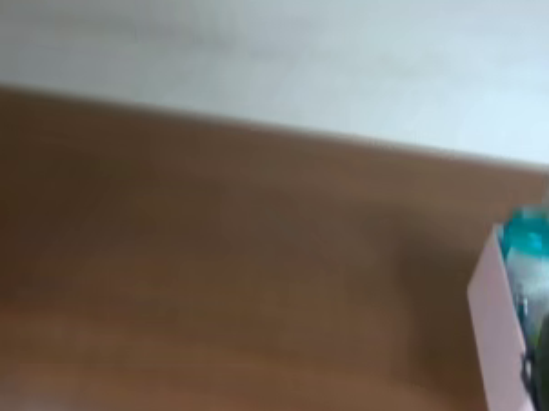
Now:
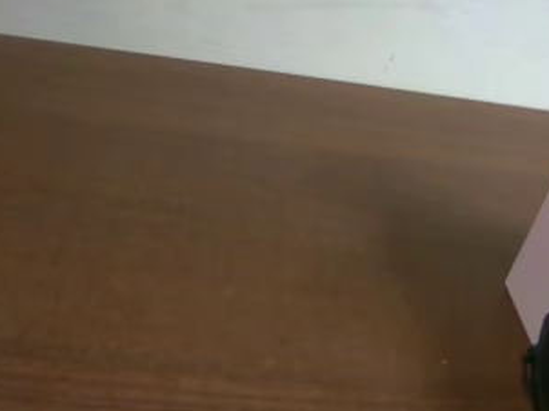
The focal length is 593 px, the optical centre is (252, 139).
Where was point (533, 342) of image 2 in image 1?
[475, 324]
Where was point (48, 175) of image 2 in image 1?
[199, 214]
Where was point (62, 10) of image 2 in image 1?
[193, 92]
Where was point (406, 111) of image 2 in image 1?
[427, 166]
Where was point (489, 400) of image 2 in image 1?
[441, 352]
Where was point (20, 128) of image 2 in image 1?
[178, 182]
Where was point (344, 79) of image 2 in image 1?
[385, 140]
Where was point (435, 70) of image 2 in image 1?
[450, 135]
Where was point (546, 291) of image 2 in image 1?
[482, 296]
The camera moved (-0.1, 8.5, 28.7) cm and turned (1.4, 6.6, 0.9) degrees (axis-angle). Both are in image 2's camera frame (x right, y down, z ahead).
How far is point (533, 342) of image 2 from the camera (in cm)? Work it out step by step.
Match in image 1: (475, 324)
Lens distortion: small
Corrected for the turn = (475, 324) rotated by (-1.4, -6.6, -0.9) degrees = (404, 330)
Parallax in x = 404 − 533 = -129 px
Pixels from centre = 404 − 252 = 152 px
Depth = (focal length × move right − pixels from centre × move ahead) / parallax = (593 × (-0.1) − 152 × 28.7) / (-129) = (-59.3 − 4362.4) / (-129) = -4421.7 / (-129) = 34.3 cm
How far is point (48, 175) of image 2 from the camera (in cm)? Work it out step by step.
Match in image 1: (199, 214)
Lens distortion: small
Corrected for the turn = (199, 214) rotated by (-1.4, -6.6, -0.9) degrees = (130, 232)
Parallax in x = 130 − 48 = 82 px
Pixels from centre = 130 − 252 = -122 px
Depth = (focal length × move right − pixels from centre × move ahead) / parallax = (593 × (-0.1) − (-122) × 28.7) / 82 = (-59.3 − (-3501.4)) / 82 = 3442.1 / 82 = 42.0 cm
